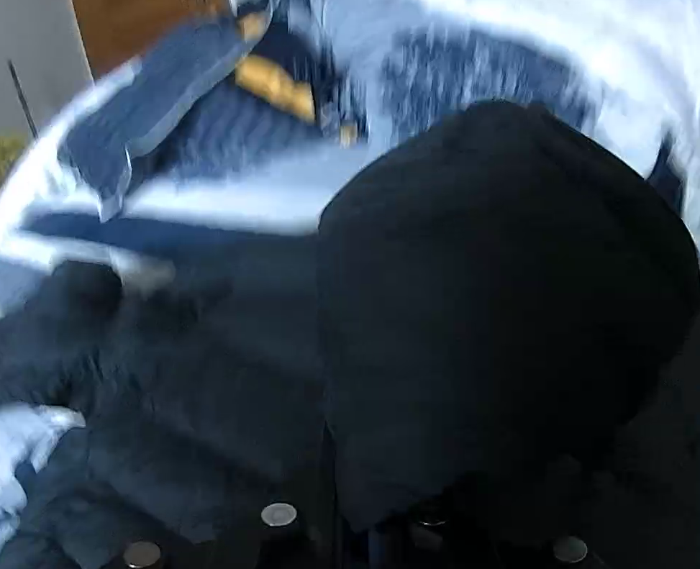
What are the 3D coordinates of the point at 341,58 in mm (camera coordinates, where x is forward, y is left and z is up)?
(683, 14, 386)

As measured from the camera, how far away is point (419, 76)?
59.7cm

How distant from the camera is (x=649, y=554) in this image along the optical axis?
16.9 cm

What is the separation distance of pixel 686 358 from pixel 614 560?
217 millimetres

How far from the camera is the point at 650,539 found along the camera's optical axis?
0.579 feet

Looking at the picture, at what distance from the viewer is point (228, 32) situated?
70.8cm

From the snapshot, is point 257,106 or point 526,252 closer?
point 526,252

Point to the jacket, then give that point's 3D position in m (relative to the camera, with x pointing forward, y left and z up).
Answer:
[167,379], at (0.293, 0.132, -0.067)

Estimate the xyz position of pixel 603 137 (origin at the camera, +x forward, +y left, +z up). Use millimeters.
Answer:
(494, -334, 199)

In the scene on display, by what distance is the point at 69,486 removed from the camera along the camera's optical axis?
234mm

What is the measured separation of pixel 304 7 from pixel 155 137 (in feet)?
1.16

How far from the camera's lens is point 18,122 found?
60.33 inches

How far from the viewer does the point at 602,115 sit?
48.8 cm

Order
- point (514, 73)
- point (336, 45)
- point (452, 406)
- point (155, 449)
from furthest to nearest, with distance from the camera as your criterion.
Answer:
1. point (336, 45)
2. point (514, 73)
3. point (155, 449)
4. point (452, 406)

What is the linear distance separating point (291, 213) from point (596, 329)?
495mm

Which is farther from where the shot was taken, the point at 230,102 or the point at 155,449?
the point at 230,102

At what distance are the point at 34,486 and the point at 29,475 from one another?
1.16 inches

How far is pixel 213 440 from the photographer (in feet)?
0.82
